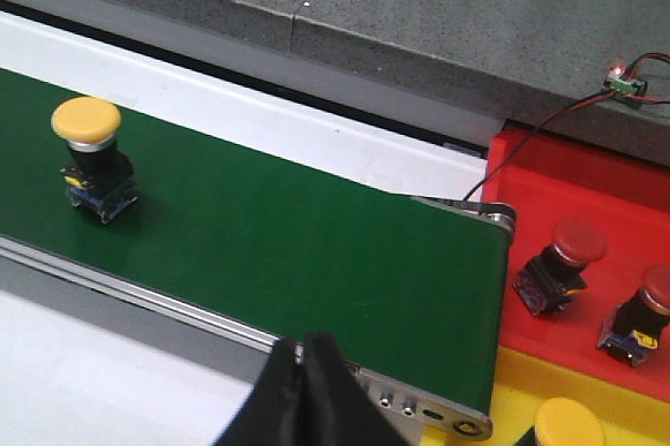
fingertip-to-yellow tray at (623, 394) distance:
34.9 centimetres
